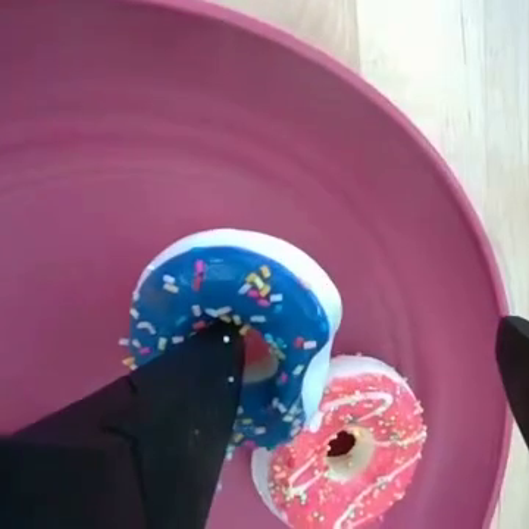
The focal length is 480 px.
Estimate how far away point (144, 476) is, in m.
0.066
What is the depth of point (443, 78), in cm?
15.0
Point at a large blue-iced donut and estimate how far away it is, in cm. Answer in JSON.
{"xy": [234, 276], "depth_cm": 9.0}
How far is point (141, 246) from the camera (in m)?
0.107
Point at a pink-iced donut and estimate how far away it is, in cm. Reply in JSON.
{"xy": [332, 478], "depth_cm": 12.6}
